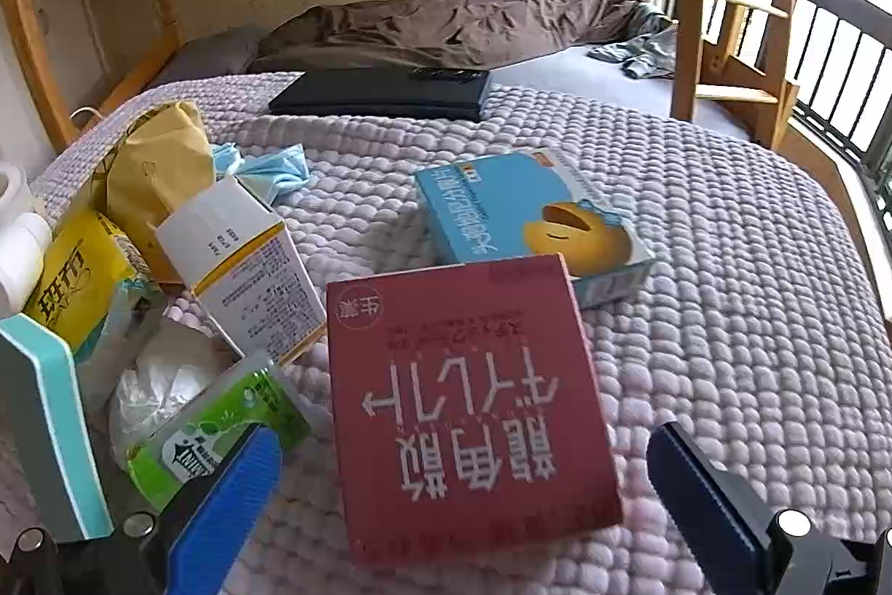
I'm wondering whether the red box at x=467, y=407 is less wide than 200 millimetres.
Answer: yes
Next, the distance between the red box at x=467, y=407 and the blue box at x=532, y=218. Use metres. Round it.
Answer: Looks like 0.10 metres.
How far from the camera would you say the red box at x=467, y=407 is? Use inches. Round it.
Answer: The camera is 5 inches from the red box at x=467, y=407.
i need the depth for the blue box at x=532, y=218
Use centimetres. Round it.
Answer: Somewhere near 19 centimetres.
